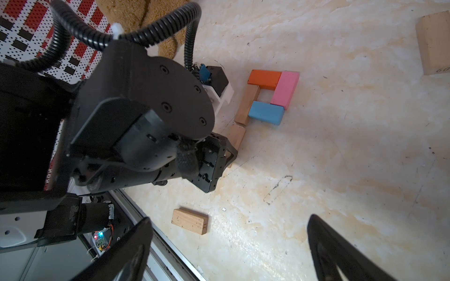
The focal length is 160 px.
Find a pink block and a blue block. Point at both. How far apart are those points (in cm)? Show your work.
Pink block: at (288, 81), depth ≈ 27.3 cm
Blue block: at (266, 112), depth ≈ 27.8 cm
Difference across the image ≈ 6.2 cm
Depth difference = 27.8 − 27.3 = 0.5 cm
Distance = √(difference across the image² + depth difference²) = √(6.2² + 0.5²) = 6.2 cm
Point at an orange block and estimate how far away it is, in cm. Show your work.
Position in the image: (264, 78)
Opposite edges: (249, 76), (278, 81)
Apparent span = √((278 − 249)² + (81 − 76)²) = 29 px
Physical span ≈ 5.7 cm
Depth = focal length × physical span ÷ apparent span = 160 × 5.7 ÷ 29 = 31.4 cm
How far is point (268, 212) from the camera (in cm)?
24.6
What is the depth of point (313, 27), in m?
0.294
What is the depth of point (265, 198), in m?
0.254
